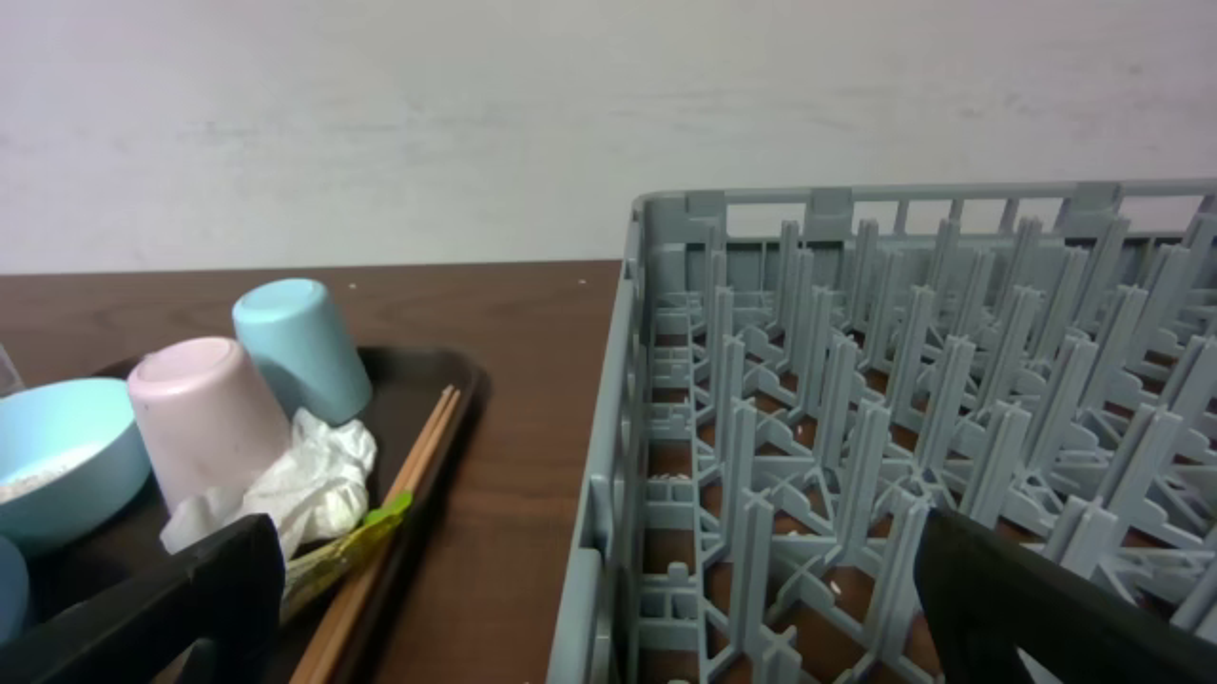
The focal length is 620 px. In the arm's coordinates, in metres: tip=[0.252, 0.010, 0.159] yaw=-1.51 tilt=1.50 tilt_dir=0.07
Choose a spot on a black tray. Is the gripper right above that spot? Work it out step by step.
Black tray: pixel (411, 373)
Where the gripper would land: below the picture
Gap right in the picture ≈ -0.155 m
Gap up in the picture ≈ 0.317 m
Picture right, in the arm's axes = (cos(yaw), sin(yaw)) = (cos(-1.51), sin(-1.51)) = (0.061, -0.998)
Picture up, in the arm's axes = (-sin(yaw), cos(yaw)) = (0.998, 0.061)
Move = gap right × picture right + gap up × picture up = -0.155 × (0.061, -0.998) + 0.317 × (0.998, 0.061) = (0.307, 0.174) m
New position = tip + move = (0.252, 0.010) + (0.307, 0.174) = (0.559, 0.184) m
Distance to move = √(0.307² + 0.174²) = 0.353 m
Lined up (within 0.02 m)? 0.353 ≥ 0.02, so no
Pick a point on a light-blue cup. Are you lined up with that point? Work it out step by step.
Light-blue cup: pixel (289, 325)
Where the gripper would land: below the picture
Gap right in the picture ≈ -0.196 m
Gap up in the picture ≈ 0.258 m
Picture right, in the arm's axes = (cos(yaw), sin(yaw)) = (cos(-1.51), sin(-1.51)) = (0.061, -0.998)
Picture up, in the arm's axes = (-sin(yaw), cos(yaw)) = (0.998, 0.061)
Move = gap right × picture right + gap up × picture up = -0.196 × (0.061, -0.998) + 0.258 × (0.998, 0.061) = (0.246, 0.211) m
New position = tip + move = (0.252, 0.010) + (0.246, 0.211) = (0.498, 0.221) m
Distance to move = √(0.246² + 0.211²) = 0.324 m
Lined up (within 0.02 m)? 0.324 ≥ 0.02, so no
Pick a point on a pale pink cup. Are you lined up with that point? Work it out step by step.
Pale pink cup: pixel (210, 415)
Where the gripper would land: below the picture
Gap right in the picture ≈ -0.206 m
Gap up in the picture ≈ 0.183 m
Picture right, in the arm's axes = (cos(yaw), sin(yaw)) = (cos(-1.51), sin(-1.51)) = (0.061, -0.998)
Picture up, in the arm's axes = (-sin(yaw), cos(yaw)) = (0.998, 0.061)
Move = gap right × picture right + gap up × picture up = -0.206 × (0.061, -0.998) + 0.183 × (0.998, 0.061) = (0.170, 0.217) m
New position = tip + move = (0.252, 0.010) + (0.170, 0.217) = (0.422, 0.227) m
Distance to move = √(0.170² + 0.217²) = 0.276 m
Lined up (within 0.02 m)? 0.276 ≥ 0.02, so no
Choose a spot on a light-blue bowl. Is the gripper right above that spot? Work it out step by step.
Light-blue bowl: pixel (69, 418)
Where the gripper would land: below the picture
Gap right in the picture ≈ -0.344 m
Gap up in the picture ≈ 0.239 m
Picture right, in the arm's axes = (cos(yaw), sin(yaw)) = (cos(-1.51), sin(-1.51)) = (0.061, -0.998)
Picture up, in the arm's axes = (-sin(yaw), cos(yaw)) = (0.998, 0.061)
Move = gap right × picture right + gap up × picture up = -0.344 × (0.061, -0.998) + 0.239 × (0.998, 0.061) = (0.218, 0.358) m
New position = tip + move = (0.252, 0.010) + (0.218, 0.358) = (0.470, 0.368) m
Distance to move = √(0.218² + 0.358²) = 0.419 m
Lined up (within 0.02 m)? 0.419 ≥ 0.02, so no
